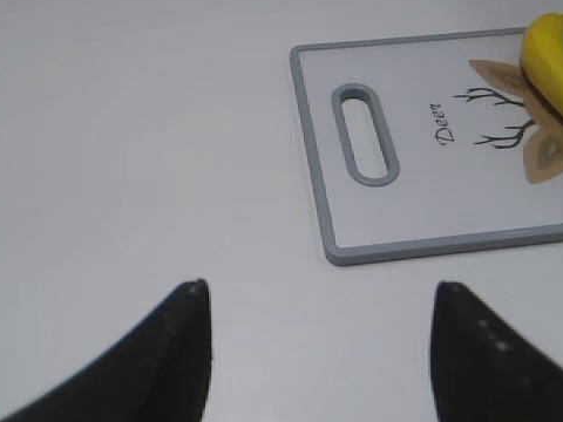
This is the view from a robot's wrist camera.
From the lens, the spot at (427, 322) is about 363 millimeters away.
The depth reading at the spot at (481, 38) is 516 millimeters.
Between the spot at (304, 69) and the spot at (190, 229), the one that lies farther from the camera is the spot at (304, 69).
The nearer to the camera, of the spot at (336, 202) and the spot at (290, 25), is the spot at (336, 202).
